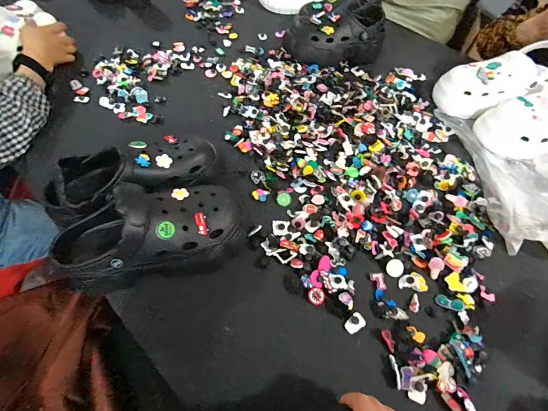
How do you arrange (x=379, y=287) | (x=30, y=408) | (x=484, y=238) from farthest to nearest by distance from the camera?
(x=30, y=408), (x=484, y=238), (x=379, y=287)

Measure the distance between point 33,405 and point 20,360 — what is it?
0.362 feet

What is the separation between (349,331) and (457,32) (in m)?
2.159

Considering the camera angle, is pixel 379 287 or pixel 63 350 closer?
pixel 379 287

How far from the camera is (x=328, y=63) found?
2.402ft

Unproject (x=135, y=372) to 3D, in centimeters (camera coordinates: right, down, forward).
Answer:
(-30.8, 37.2, 67.2)

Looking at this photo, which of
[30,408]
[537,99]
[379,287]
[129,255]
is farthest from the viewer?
[30,408]

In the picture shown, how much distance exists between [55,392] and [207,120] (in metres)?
0.662

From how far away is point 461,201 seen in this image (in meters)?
0.551

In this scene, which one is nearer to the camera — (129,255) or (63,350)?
(129,255)

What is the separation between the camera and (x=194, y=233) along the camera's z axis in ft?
1.432

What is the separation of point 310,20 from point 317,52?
6.6cm

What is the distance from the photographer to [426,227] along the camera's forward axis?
516 millimetres

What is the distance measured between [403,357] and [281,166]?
365mm

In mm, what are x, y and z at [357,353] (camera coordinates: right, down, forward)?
(117, 208, 424)

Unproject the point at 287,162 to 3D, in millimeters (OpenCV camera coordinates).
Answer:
(27, -84, 587)

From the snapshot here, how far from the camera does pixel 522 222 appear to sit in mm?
486

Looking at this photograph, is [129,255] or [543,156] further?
[543,156]

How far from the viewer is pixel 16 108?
0.573m

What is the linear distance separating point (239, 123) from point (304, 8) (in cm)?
39.5

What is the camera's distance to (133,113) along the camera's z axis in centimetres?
64.5

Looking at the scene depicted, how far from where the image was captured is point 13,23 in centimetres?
67.2

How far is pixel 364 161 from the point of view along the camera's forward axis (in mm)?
585
